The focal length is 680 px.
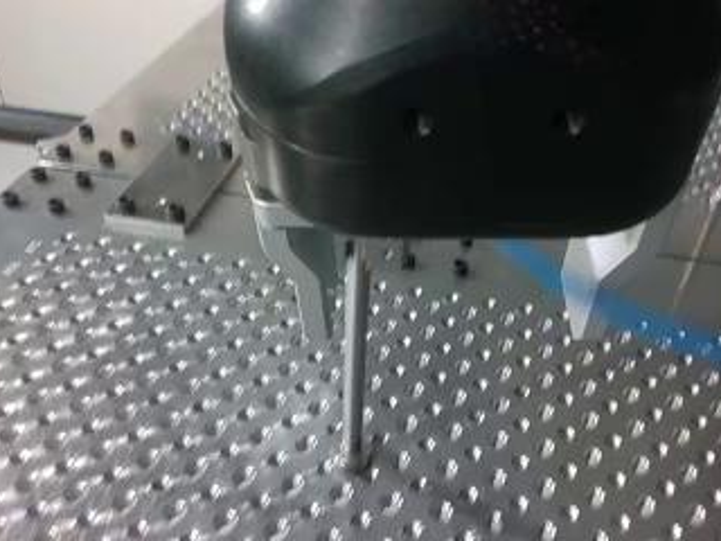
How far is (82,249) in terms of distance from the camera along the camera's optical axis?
15.47 inches

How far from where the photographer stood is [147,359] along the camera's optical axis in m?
0.327

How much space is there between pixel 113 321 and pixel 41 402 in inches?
2.16

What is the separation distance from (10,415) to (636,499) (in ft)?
0.866

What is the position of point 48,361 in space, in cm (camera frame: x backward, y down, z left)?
(-32.5, 4.2, 14.3)

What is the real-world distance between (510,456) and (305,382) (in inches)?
3.88

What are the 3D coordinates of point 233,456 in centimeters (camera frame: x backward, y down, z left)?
(-28.5, 7.7, 5.2)

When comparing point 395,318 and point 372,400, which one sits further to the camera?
point 395,318

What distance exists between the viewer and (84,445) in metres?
0.288

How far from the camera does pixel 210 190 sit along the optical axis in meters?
0.437

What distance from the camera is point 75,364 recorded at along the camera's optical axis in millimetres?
324

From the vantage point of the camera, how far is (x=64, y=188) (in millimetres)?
442

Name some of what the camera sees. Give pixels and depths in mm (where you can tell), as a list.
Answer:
- slim post (354,361): 250 mm
- cable (706,339)

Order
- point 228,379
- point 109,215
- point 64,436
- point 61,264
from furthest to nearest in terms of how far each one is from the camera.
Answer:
point 109,215 > point 61,264 > point 228,379 > point 64,436

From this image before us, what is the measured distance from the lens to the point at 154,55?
1725mm

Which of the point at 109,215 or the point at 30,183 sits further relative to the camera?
the point at 30,183

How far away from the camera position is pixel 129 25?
1.687m
